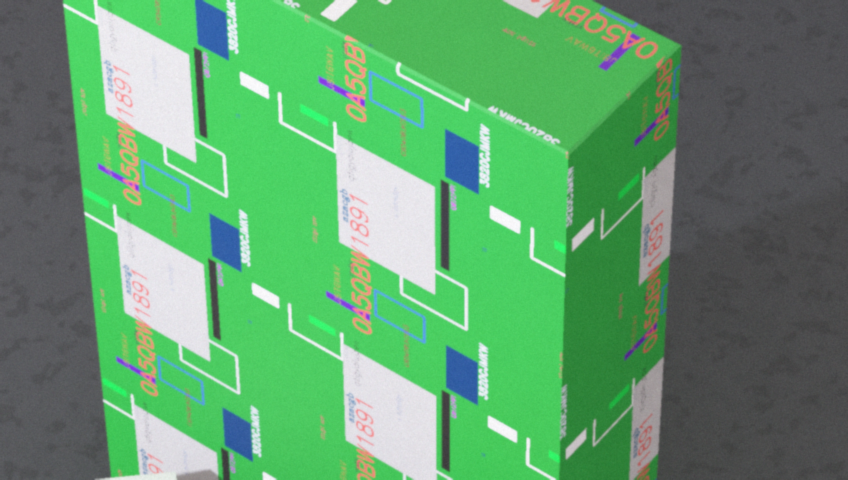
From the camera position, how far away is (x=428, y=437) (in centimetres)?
117.7

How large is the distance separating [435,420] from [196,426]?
12.0cm

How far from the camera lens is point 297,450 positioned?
123.0cm

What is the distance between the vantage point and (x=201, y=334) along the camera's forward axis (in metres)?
1.224

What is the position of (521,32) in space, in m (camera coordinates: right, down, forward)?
(0.027, -0.057, 1.080)

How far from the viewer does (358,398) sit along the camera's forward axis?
1189mm

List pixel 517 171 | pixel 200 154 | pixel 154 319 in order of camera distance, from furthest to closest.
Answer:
pixel 154 319, pixel 200 154, pixel 517 171

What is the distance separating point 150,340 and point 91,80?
0.108 m

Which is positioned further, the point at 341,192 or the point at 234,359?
the point at 234,359

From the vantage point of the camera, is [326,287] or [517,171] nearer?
[517,171]

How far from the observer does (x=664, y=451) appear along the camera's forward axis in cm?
136.7

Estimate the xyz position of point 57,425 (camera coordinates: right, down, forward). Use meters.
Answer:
(-0.129, 0.065, 1.377)

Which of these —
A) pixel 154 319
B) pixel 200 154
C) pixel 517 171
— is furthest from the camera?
pixel 154 319

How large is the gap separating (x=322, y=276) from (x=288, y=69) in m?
0.081

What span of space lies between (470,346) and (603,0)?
0.416 metres

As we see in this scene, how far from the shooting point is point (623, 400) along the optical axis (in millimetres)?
1160

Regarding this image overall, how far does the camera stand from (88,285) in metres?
1.423

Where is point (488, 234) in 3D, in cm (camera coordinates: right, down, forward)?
(1.8, -0.2, 109.3)

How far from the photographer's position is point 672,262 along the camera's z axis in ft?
4.689

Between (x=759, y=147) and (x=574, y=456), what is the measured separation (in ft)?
1.135

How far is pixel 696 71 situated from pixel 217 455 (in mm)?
320

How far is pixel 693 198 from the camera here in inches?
57.15
